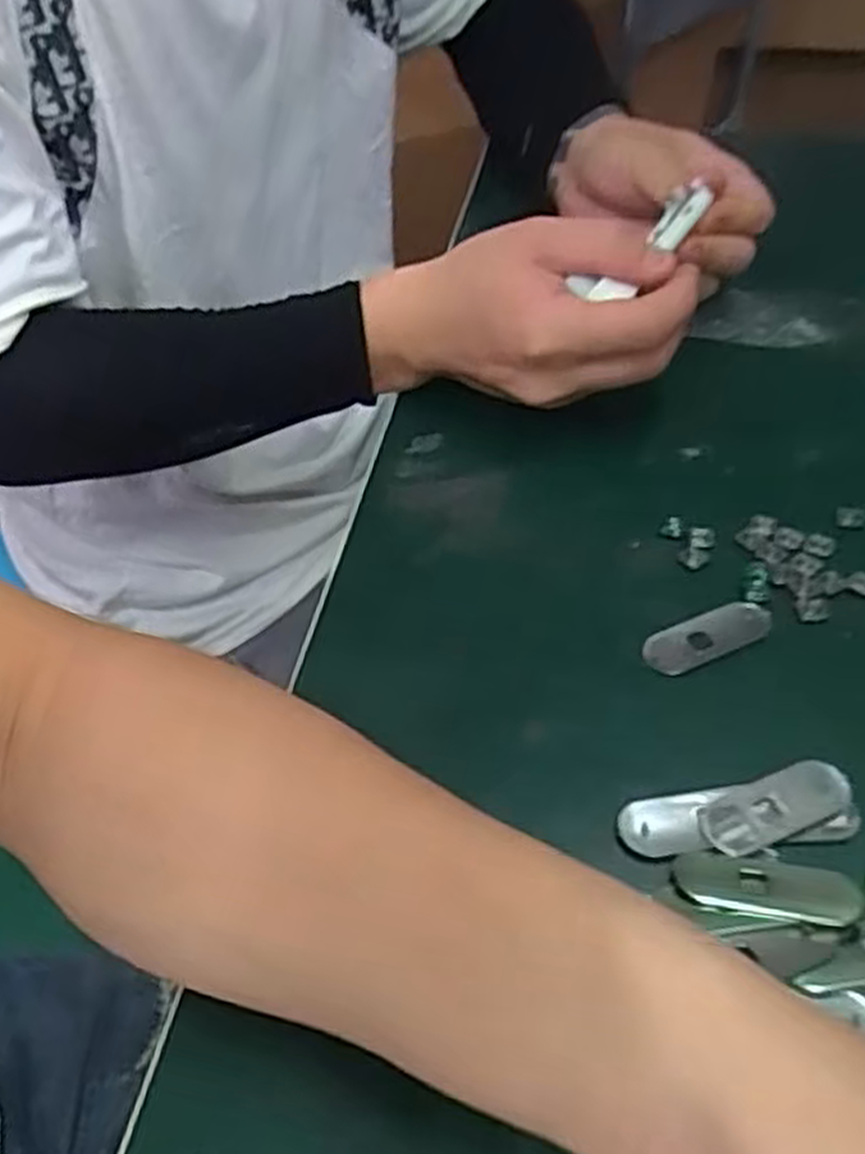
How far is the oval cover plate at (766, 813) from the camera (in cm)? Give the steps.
Edge pixels: (702, 835), (847, 778)
True size: about 4.9 cm
Size in the image = sqrt((847 - 702)^2 + (835 - 778)^2) = 156 px
Focal length: about 940 px
Distance = focal length * true size / size in the image = 940 * 4.9 / 156 = 29.5 cm
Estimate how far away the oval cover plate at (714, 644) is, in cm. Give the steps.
Edge pixels: (644, 662), (770, 611)
True size: about 4.9 cm
Size in the image = sqrt((770 - 644)^2 + (662 - 611)^2) = 136 px
Distance = focal length * true size / size in the image = 940 * 4.9 / 136 = 33.9 cm
